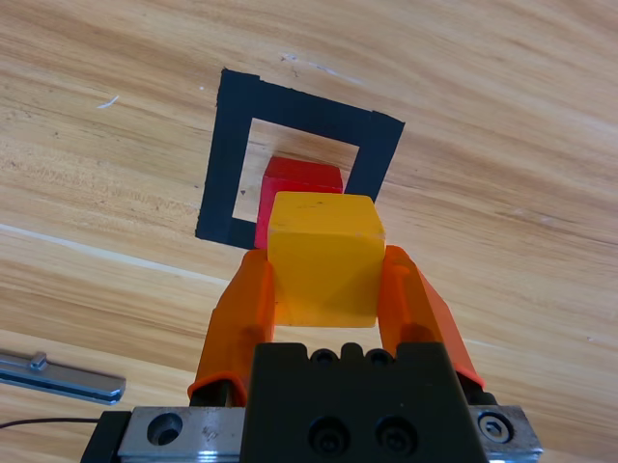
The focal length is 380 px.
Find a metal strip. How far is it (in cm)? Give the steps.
Position in the image: (58, 377)
Edge pixels: (57, 395), (63, 365)
Size in pixels = √((63 - 57)² + (395 - 365)²) = 31 px
Physical size ≈ 2.2 cm
Depth = focal length × physical size / size in pixels = 380 × 2.2 / 31 = 27.0 cm
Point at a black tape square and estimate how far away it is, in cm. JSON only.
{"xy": [229, 159], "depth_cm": 22.1}
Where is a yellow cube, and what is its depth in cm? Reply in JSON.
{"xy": [323, 257], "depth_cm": 13.3}
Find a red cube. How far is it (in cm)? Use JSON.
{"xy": [300, 177], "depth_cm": 19.0}
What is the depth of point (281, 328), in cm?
27.4
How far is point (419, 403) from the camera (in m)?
0.069
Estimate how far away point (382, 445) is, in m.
0.064
